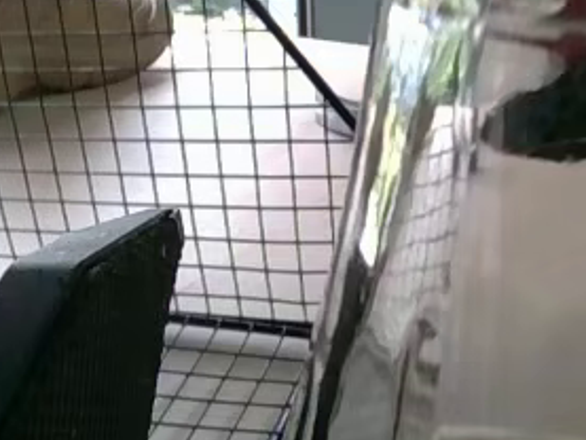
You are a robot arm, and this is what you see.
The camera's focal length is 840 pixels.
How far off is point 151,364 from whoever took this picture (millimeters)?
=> It's 88 millimeters away.
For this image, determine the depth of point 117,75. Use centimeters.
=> It's roughly 65.1 centimeters from the lens.
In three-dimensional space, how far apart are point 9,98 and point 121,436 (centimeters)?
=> Around 54.9 centimeters.
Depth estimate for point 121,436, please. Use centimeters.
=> Close to 7.8 centimeters.
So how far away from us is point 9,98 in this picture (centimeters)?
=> 58.8 centimeters or so.
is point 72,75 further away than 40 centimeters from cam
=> Yes.
